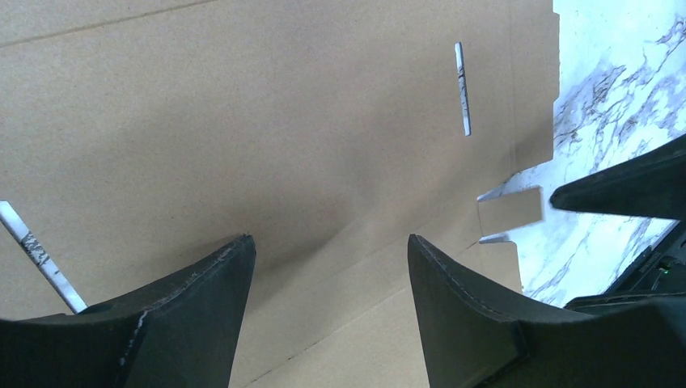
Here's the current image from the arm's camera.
Q1. To keep the part of the cardboard located at x=213, y=120 in the shot while discarding one half, left or right, which half goes?
A) right
B) left
A1. A

Q2. If a tool sits on the right side of the narrow slit located at x=458, y=44 in the camera's view and pushes it sideways, will the narrow slit located at x=458, y=44 move away from the gripper?
A) yes
B) no
A2. B

